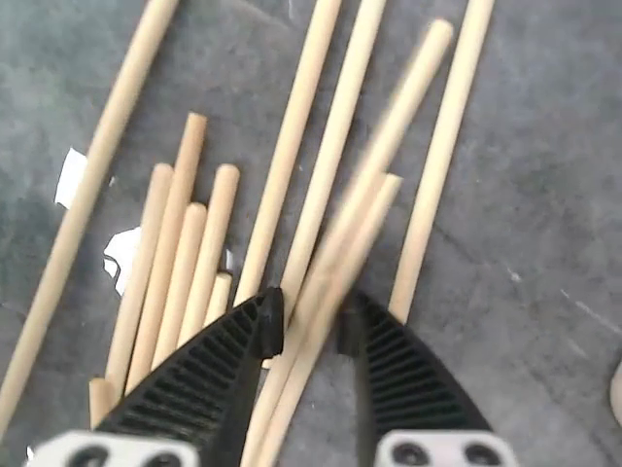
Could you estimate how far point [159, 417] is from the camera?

8.3 cm

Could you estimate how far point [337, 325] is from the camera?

12.5 cm

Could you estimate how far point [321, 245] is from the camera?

12.0 cm

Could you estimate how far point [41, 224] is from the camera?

11.9 cm

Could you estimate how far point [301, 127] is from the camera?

11.1 cm

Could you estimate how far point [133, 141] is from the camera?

11.3 cm

